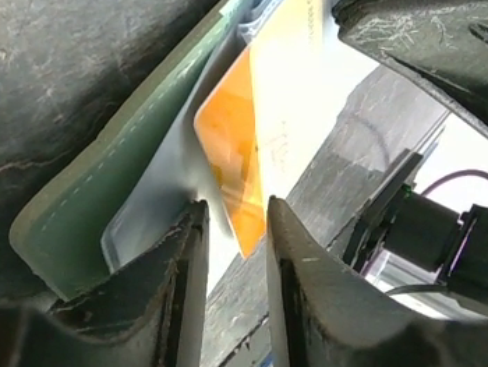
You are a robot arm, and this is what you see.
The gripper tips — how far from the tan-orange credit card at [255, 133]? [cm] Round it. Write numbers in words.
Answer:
Two centimetres.
